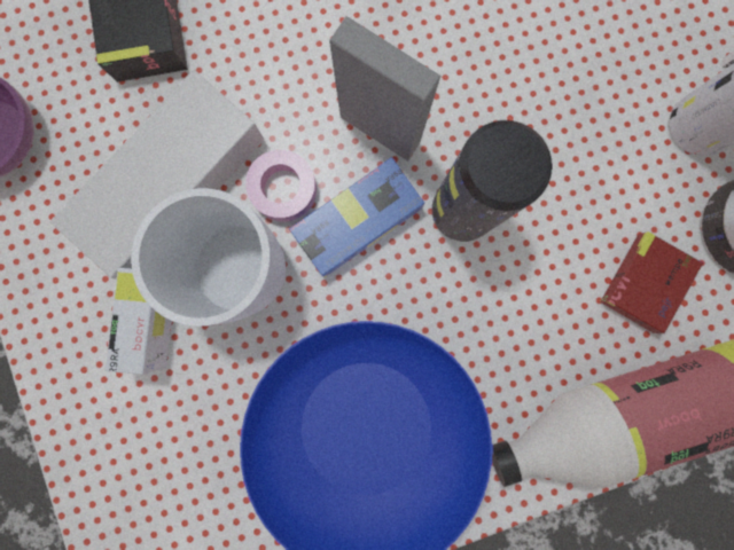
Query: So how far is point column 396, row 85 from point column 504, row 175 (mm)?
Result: 86
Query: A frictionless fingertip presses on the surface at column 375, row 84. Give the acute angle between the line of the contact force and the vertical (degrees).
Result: 90
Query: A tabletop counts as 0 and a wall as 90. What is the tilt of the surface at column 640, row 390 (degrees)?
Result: 53
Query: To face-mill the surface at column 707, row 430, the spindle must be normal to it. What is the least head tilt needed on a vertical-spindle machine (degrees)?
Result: 12
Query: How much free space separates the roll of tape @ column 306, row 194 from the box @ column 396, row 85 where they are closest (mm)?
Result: 49
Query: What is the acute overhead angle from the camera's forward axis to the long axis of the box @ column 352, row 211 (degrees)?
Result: 56
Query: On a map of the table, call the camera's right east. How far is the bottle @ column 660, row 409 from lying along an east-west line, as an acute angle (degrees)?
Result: 17
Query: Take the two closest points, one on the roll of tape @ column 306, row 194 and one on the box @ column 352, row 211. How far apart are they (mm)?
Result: 7
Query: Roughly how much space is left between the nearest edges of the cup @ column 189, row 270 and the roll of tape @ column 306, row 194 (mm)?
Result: 8
